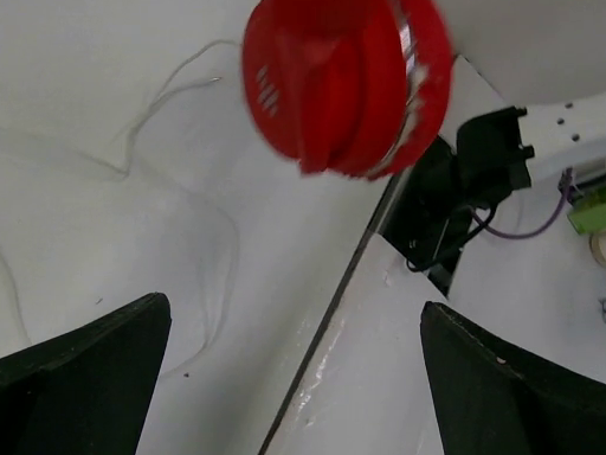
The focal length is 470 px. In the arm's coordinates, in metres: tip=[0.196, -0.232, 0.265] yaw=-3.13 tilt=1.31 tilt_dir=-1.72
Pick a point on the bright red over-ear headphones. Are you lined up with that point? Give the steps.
Bright red over-ear headphones: at (349, 56)
Spot straight below the gripper: (131, 385)
Error right in the picture ≈ -0.005 m, after correcting for the viewing angle (in raw pixels, the point is right of the landing spot)
Error up in the picture ≈ 0.068 m
Picture right, in the arm's axes = (cos(yaw), sin(yaw)) = (cos(-3.13), sin(-3.13)) = (-1.000, -0.012)
Picture up, in the arm's axes = (-sin(yaw), cos(yaw)) = (0.012, -1.000)
Move = error right × picture right + error up × picture up = -0.005 × (-1.000, -0.012) + 0.068 × (0.012, -1.000) = (0.006, -0.068) m
Target = tip + move = (0.196, -0.232) + (0.006, -0.068) = (0.202, -0.300) m
Distance to move = √(0.006² + (-0.068)²) = 0.068 m
Lined up (within 0.02 m)? 0.068 ≥ 0.02, so no
